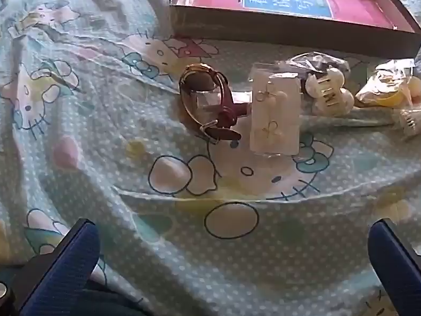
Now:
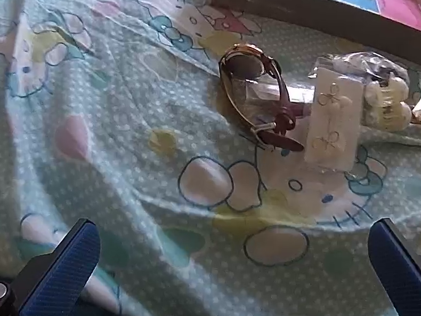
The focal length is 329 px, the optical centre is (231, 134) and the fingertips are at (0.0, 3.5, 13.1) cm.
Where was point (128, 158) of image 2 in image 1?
[109, 165]
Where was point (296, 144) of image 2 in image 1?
[236, 134]
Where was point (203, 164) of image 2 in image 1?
[166, 161]
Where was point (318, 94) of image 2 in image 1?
[256, 93]
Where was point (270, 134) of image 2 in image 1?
[214, 129]
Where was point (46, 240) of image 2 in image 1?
[47, 228]
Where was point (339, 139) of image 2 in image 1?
[278, 127]
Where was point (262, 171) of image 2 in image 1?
[216, 161]
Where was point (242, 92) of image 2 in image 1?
[195, 101]
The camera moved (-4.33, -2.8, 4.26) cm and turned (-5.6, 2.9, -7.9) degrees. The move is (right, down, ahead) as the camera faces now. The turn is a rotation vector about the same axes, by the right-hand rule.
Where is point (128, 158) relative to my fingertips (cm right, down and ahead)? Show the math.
In image 1: (109, 165)
Lens distortion: small
With the camera's turn undone = (109, 165) rotated by (5.6, -2.9, 7.9) degrees = (89, 115)
Parallax in y = 115 - 158 = -43 px
Pixels from centre = 115 - 134 = -19 px
Depth = (focal length · move down - pixels from centre · move ahead) / parallax = (329 · (-2.8) - (-19) · 4.26) / (-43) = (-921.2 - (-80.94)) / (-43) = -840.26 / (-43) = 19.5 cm
Right of the camera ≈ -6.4 cm
Down from the camera ≈ 1.5 cm
From the fingertips = (right, down, depth) - fingertips = (-6.4, 1.5, 19.5) - (0.0, 3.5, 13.1) = (-6.4, -2.0, 6.4) cm
Would closing now pinch that exact spot? no
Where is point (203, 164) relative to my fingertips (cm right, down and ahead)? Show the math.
In image 1: (166, 161)
Lens distortion: small
With the camera's turn undone = (166, 161) rotated by (5.6, -2.9, 7.9) degrees = (148, 119)
Parallax in x = 148 - 203 = -55 px
Pixels from centre = 148 - 231 = -83 px
Depth = (focal length · move right - pixels from centre · move ahead) / parallax = (329 · (-4.33) - (-83) · 4.26) / (-55) = (-1424.57 - (-353.58)) / (-55) = -1070.99 / (-55) = 19.5 cm
Right of the camera = (x - centre x) · depth / focal length = (203 - 231) · 19.5 / 329 = -1.7 cm
Down from the camera = (y - centre y) · depth / focal length = (164 - 134) · 19.5 / 329 = 1.8 cm
From the fingertips = (right, down, depth) - fingertips = (-1.7, 1.8, 19.5) - (0.0, 3.5, 13.1) = (-1.7, -1.7, 6.4) cm
Would closing now pinch that exact spot? no
